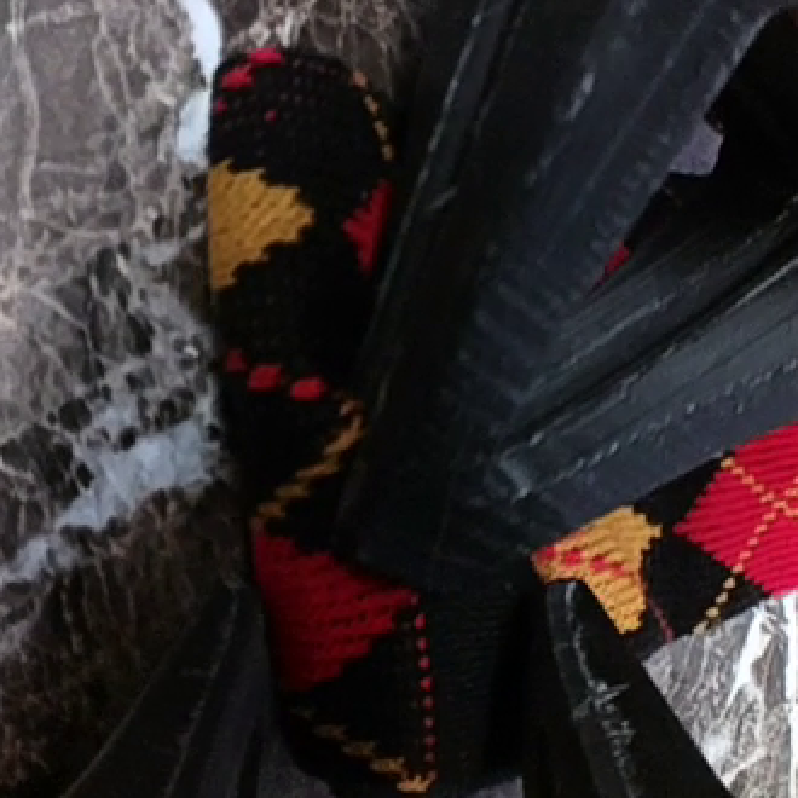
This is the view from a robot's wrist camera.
**Question:** fingers to the black red-and-orange argyle sock how far
Report lengths in cm. Reply in plain English.
**Answer:** Distance from the fingertips to the black red-and-orange argyle sock: 0.6 cm.

